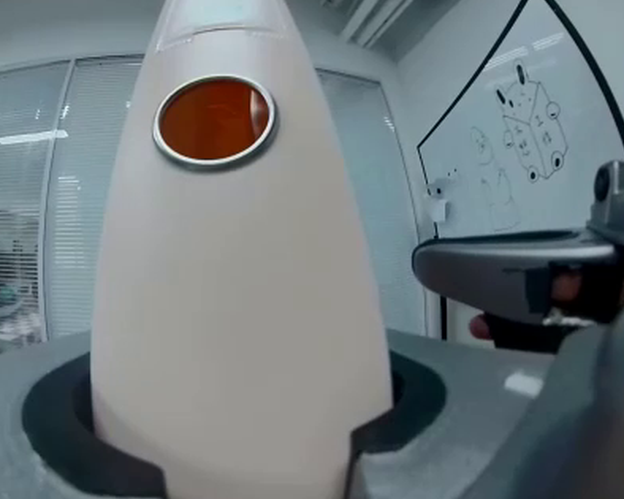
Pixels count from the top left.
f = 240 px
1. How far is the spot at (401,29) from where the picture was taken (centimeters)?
158.7 centimeters.
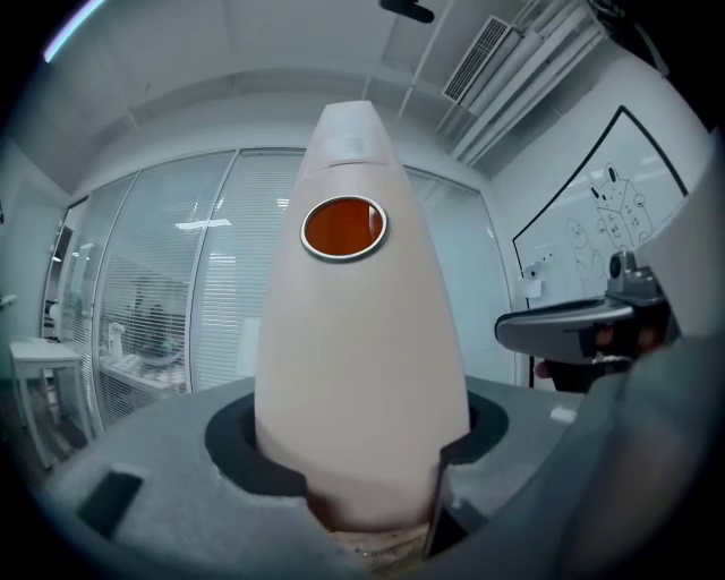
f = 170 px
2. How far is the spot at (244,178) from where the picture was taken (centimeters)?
86.4 centimeters.
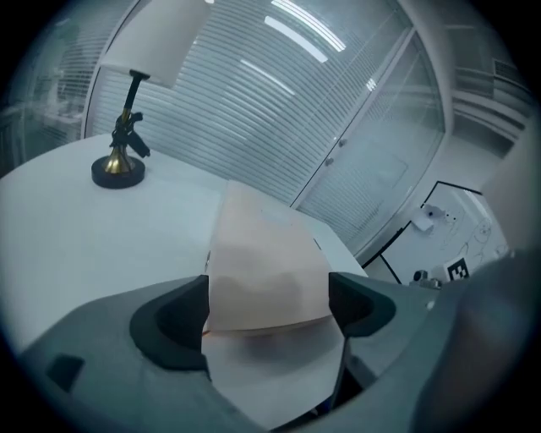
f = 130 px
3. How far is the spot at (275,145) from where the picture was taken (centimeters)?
46.5 centimeters.
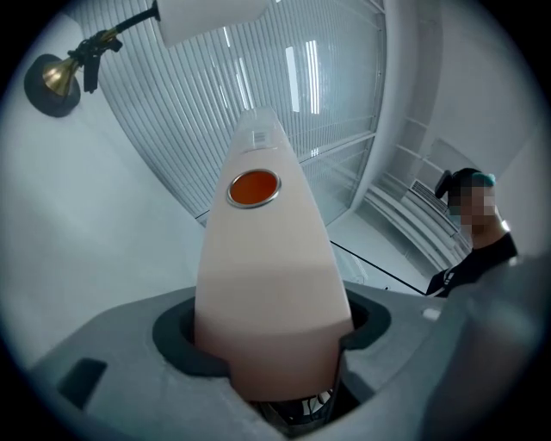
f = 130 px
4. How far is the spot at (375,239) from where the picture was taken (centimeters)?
169.5 centimeters.
